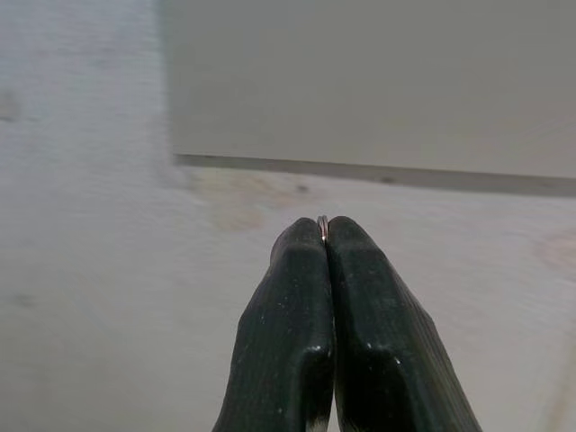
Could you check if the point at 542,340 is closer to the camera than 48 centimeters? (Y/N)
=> Y
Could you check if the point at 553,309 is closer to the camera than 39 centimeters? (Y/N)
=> Y
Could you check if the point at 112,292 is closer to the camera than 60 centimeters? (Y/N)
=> Y
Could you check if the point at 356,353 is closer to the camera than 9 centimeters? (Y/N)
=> Y
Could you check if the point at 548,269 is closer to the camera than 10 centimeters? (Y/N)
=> N
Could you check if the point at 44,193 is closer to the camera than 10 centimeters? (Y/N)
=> N
